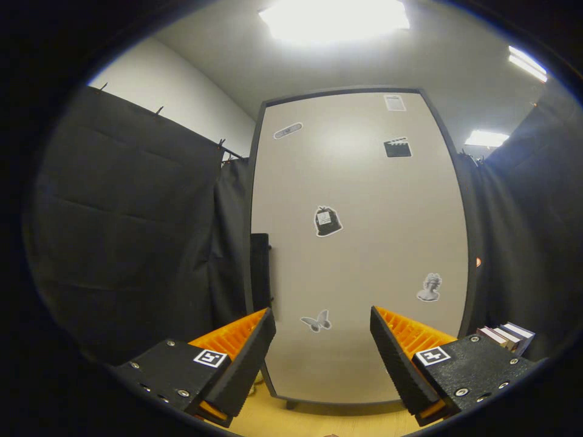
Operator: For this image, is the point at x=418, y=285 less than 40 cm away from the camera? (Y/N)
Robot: Y
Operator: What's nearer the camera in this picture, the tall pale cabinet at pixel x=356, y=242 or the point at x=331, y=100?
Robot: tall pale cabinet at pixel x=356, y=242
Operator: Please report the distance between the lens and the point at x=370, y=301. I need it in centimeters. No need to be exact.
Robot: 26
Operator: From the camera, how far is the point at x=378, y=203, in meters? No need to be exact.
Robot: 0.28
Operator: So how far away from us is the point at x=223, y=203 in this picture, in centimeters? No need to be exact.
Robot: 128
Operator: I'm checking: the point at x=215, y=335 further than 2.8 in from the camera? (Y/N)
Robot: Y
